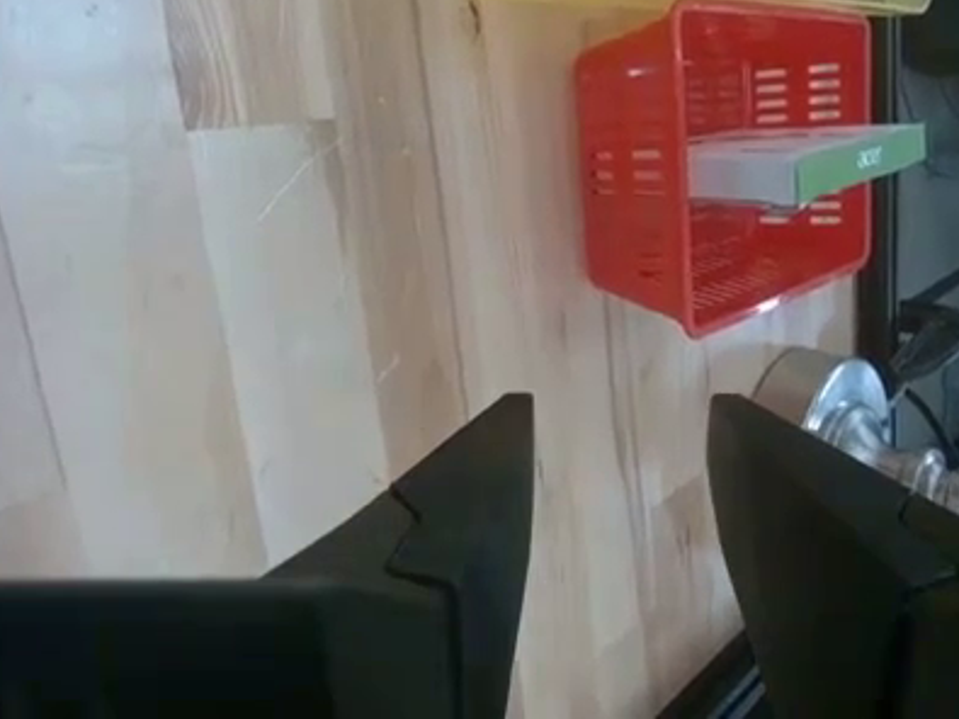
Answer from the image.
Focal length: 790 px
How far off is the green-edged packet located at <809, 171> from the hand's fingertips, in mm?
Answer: 175 mm.
